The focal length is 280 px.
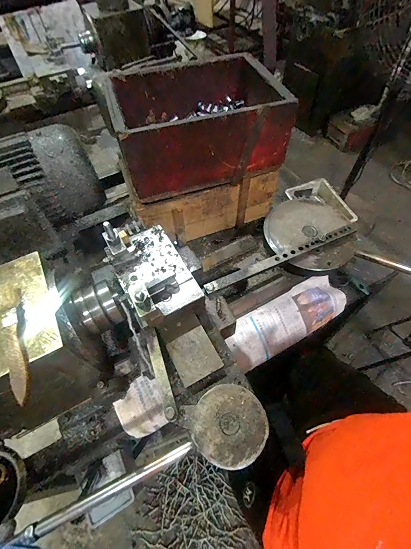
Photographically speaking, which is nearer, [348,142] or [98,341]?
[98,341]

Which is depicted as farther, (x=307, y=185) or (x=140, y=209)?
(x=307, y=185)

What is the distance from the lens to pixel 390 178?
76.11 inches

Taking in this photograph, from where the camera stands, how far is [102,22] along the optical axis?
0.93 meters

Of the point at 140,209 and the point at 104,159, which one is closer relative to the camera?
the point at 140,209

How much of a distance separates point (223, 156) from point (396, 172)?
1936mm

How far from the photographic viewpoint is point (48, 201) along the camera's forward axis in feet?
1.83

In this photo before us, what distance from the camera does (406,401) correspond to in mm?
1192

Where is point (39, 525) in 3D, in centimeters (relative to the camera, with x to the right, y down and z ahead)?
(-20.6, 31.1, 34.5)

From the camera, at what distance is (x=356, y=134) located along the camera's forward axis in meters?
2.11

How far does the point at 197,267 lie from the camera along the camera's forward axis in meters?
0.55

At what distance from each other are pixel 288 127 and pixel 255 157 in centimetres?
8.5

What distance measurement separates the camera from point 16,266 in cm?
37.3

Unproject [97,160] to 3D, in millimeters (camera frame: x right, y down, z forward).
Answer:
(-392, -414, 1007)

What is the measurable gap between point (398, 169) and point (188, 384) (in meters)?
2.24

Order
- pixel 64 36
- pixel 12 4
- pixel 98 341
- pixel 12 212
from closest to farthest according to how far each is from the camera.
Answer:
1. pixel 98 341
2. pixel 12 212
3. pixel 12 4
4. pixel 64 36

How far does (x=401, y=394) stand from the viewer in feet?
3.98

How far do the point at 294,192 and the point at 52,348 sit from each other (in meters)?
0.74

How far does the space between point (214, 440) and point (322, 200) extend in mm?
714

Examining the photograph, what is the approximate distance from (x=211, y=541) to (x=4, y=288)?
1.12 meters

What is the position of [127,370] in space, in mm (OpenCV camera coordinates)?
(-132, 162, 468)

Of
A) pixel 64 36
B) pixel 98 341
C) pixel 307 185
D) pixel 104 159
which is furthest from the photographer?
pixel 64 36

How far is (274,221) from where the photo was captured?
597 millimetres
